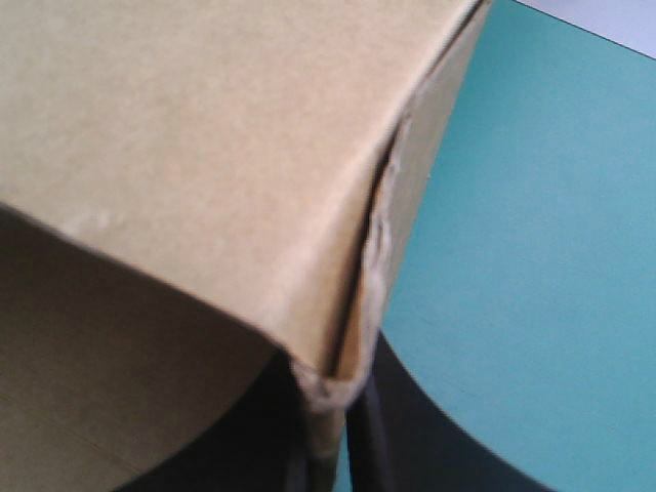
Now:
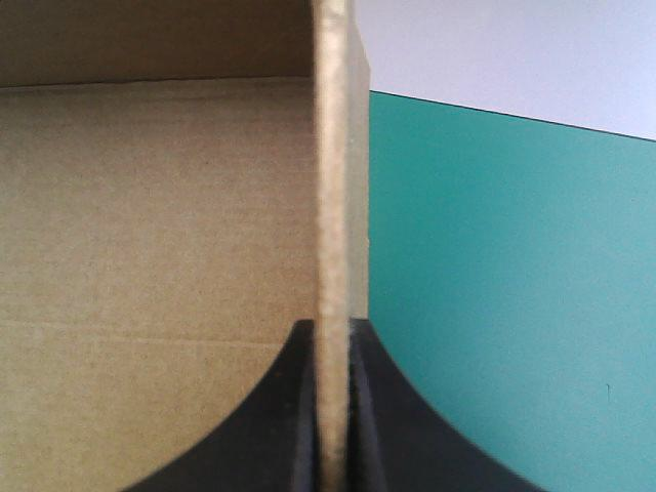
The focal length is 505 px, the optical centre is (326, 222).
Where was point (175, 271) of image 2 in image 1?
out of view
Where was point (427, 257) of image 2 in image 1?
[454, 138]
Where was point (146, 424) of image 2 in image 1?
out of view
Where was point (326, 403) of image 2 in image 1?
moved
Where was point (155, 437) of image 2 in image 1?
out of view
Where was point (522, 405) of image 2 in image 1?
[565, 336]
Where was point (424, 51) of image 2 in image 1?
out of view
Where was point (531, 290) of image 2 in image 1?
[584, 204]
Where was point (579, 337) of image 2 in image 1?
[640, 270]
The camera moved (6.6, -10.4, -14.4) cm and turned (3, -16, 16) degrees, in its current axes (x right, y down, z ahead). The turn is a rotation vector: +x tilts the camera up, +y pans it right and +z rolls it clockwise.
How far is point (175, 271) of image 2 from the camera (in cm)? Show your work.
In image 1: out of view, so can't triangulate
Depth by eye ≈ 17.1 cm
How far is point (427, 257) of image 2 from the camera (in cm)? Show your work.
In image 1: (454, 138)
Lens distortion: small
With the camera's turn undone = (454, 138) rotated by (-3, 16, -16) degrees = (587, 101)
Shift in x = 587 − 427 = 160 px
Pixels from centre = 587 − 326 = 261 px
Depth = (focal length × move right − pixels from centre × move ahead) / shift = (505 × 6.6 − 261 × (-14.4)) / 160 = (3333 − (-3758.4)) / 160 = 7091.4 / 160 = 44.3 cm
